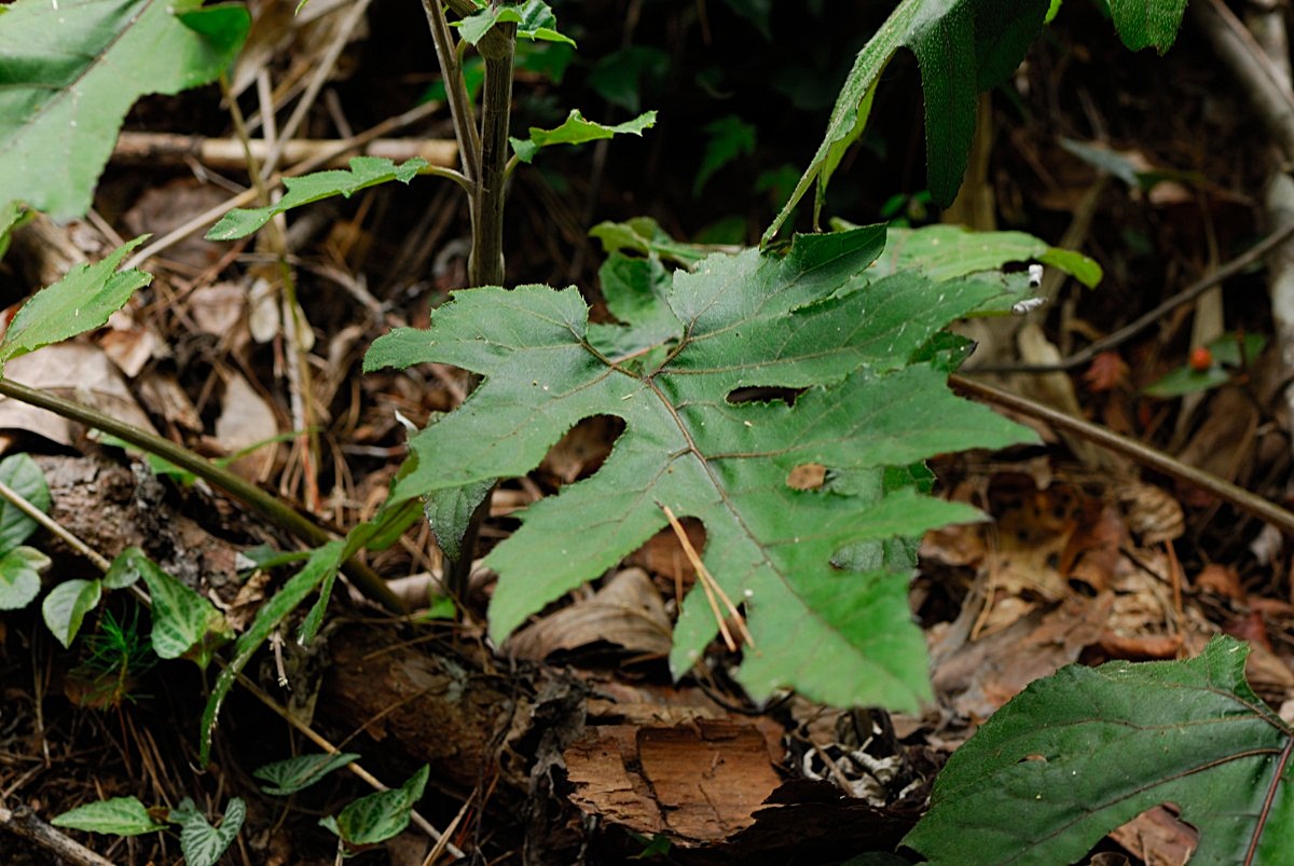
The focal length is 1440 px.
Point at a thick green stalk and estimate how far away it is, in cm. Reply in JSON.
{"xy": [493, 163], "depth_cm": 50.8}
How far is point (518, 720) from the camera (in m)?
0.566
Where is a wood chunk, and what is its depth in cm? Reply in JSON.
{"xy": [674, 778], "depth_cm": 53.4}
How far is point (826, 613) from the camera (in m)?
0.377
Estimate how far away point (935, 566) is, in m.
0.755
